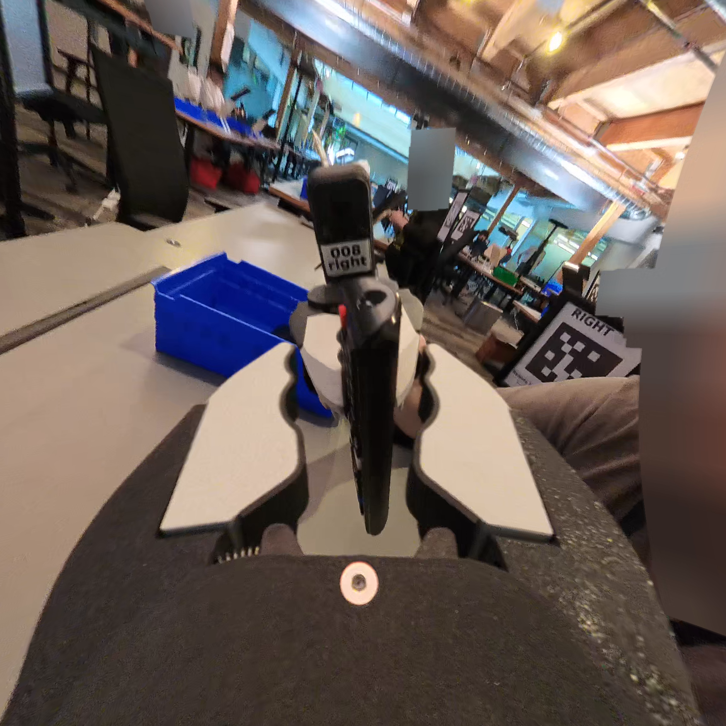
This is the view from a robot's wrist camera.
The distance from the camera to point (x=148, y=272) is 0.6 metres.
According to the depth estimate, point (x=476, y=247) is 4.9 metres from the camera.
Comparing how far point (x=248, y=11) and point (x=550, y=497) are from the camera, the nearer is point (x=550, y=497).
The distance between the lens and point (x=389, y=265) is 2.1 metres.
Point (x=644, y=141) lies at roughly 4.3 metres from the camera.
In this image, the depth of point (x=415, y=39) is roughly 4.6 metres.
